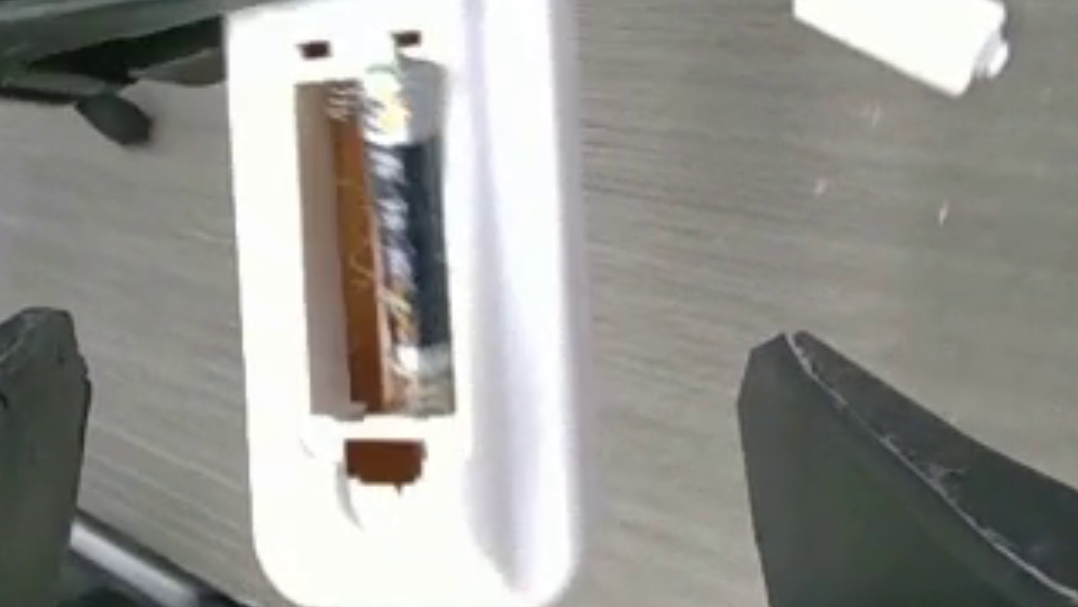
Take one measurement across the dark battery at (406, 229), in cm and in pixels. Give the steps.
Real span: about 4.6 cm
Opposite edges: (400, 58), (413, 412)
Span in the image = sqrt((413 - 400)^2 + (412 - 58)^2) = 354 px
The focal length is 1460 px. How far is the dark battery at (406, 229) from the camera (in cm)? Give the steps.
Distance from the camera = focal length * real span / span in the image = 1460 * 4.6 / 354 = 19.0 cm
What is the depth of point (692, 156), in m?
0.408
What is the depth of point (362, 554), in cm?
19.3
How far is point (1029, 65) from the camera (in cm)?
34.3
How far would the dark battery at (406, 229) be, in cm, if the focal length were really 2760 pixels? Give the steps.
Distance from the camera = focal length * real span / span in the image = 2760 * 4.6 / 354 = 35.9 cm
